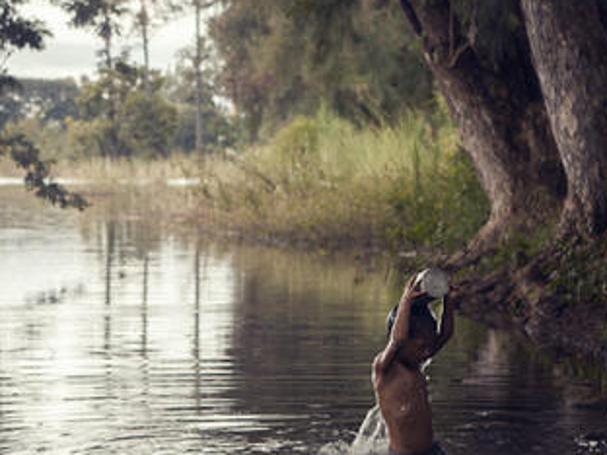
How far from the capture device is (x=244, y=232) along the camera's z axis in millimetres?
33348

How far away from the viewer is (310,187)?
3145cm

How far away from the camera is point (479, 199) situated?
23181mm

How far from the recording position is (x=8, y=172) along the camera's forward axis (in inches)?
3085

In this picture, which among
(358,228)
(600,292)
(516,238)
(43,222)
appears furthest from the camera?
(43,222)

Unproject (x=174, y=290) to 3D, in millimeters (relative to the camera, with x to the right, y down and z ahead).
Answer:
(-1442, 705, 20644)

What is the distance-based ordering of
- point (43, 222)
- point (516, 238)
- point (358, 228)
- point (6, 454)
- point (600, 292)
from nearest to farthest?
1. point (6, 454)
2. point (600, 292)
3. point (516, 238)
4. point (358, 228)
5. point (43, 222)

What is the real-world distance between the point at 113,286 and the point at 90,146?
4421 centimetres

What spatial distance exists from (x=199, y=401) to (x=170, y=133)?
55.3 meters

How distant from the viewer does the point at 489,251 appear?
19.5 metres

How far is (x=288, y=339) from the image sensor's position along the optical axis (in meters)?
15.0

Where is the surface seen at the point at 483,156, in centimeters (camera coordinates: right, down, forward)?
(189, -75, 1974)

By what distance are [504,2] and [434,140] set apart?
421 inches

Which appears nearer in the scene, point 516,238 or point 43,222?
point 516,238

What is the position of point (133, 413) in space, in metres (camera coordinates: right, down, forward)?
(-0.99, 1.08, 10.72)

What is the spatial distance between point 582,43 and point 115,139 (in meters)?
46.2

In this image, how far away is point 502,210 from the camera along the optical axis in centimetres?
1971

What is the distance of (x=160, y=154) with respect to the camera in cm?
6712

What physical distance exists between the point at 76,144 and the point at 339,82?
109 ft

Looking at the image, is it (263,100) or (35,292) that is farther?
(263,100)

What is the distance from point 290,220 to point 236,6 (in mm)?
10276

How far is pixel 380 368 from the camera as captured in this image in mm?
8631
